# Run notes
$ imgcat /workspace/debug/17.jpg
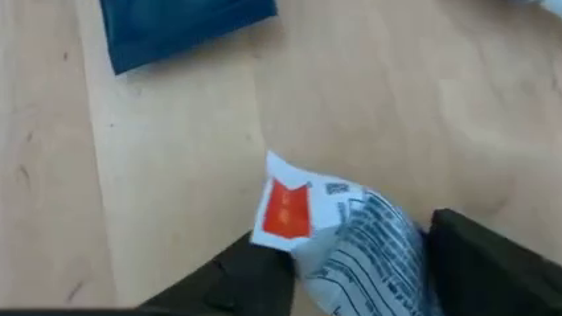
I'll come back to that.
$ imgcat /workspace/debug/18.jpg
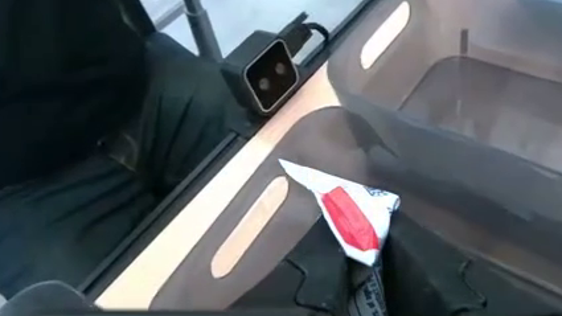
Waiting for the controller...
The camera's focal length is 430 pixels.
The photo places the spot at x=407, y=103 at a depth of 306 millimeters.
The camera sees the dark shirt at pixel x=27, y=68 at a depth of 556 millimeters.
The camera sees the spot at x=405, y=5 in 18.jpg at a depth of 269 millimeters.
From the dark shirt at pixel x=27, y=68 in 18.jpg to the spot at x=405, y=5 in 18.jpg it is 488 millimeters.
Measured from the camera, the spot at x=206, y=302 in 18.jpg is 200 millimeters away.
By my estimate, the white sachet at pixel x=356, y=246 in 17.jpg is 80 millimeters from the camera.
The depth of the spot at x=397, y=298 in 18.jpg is 82 millimeters.
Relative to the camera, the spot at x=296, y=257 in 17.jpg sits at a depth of 80 millimeters.
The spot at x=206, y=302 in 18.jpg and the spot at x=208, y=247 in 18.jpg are 26 millimeters apart.
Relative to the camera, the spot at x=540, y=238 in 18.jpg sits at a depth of 195 millimeters.
